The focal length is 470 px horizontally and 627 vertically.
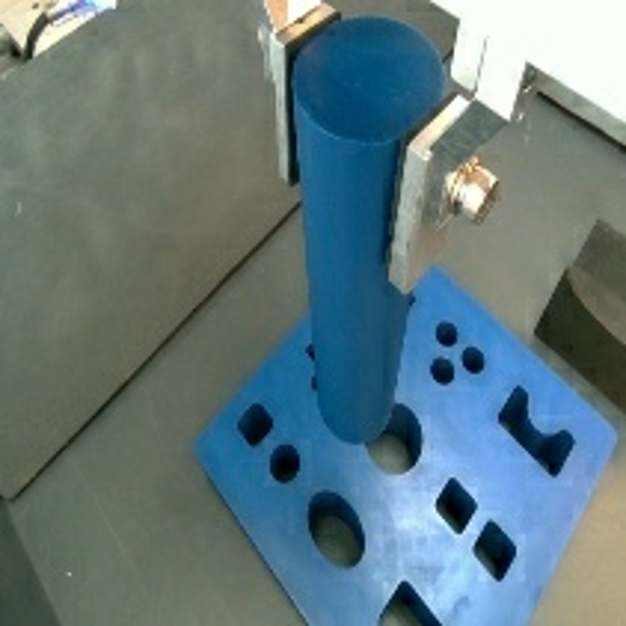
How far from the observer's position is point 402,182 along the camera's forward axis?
11.6 cm

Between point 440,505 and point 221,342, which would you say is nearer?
point 440,505

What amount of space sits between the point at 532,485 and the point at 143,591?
294 millimetres

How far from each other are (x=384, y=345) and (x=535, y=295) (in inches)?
13.36

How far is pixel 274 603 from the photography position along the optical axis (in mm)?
349

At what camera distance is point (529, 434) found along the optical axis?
1.151ft

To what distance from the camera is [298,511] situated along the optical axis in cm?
32.7

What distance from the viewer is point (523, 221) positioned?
49.0cm

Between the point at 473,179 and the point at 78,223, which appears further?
the point at 78,223

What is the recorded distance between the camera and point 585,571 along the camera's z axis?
1.147 ft

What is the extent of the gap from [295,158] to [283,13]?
0.108 feet

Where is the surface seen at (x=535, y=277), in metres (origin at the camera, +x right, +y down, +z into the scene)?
(0.224, -0.027, 0.460)

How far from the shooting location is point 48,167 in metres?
0.366

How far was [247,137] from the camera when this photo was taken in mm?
454

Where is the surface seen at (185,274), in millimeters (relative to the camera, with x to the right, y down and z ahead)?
(-120, -27, 440)

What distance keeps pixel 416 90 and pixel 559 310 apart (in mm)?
340

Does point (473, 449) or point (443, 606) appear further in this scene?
point (473, 449)
